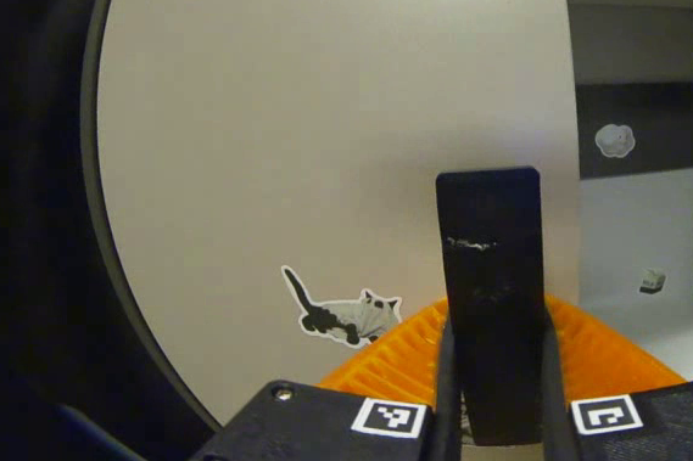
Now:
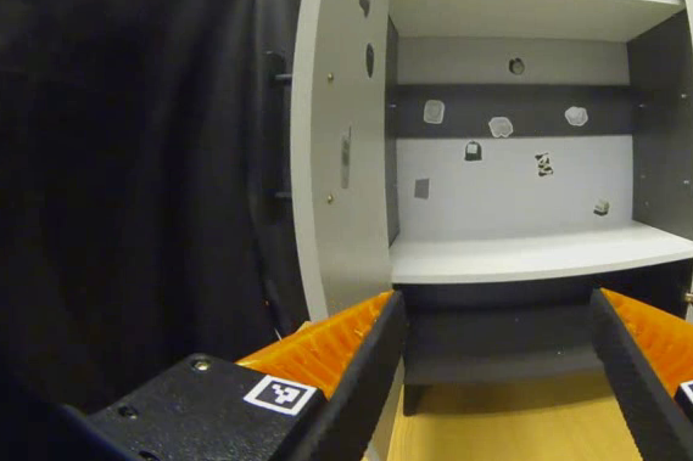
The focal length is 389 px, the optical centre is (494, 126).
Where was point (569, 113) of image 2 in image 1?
[603, 136]
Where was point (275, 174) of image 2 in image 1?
hidden
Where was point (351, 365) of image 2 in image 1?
on the gripper
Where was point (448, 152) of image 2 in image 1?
hidden
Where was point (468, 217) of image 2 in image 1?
hidden
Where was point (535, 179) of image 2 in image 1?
hidden
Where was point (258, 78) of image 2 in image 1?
hidden
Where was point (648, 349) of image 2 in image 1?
on the gripper
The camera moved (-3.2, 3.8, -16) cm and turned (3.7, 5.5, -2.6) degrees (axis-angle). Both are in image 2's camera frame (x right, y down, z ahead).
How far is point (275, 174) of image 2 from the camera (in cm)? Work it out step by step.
Match in image 1: hidden, so can't triangulate
Estimated depth ≈ 41.8 cm
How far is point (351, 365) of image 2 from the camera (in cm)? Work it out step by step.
Match in image 1: it moves with the camera, so can't triangulate
Estimated depth ≈ 8.3 cm
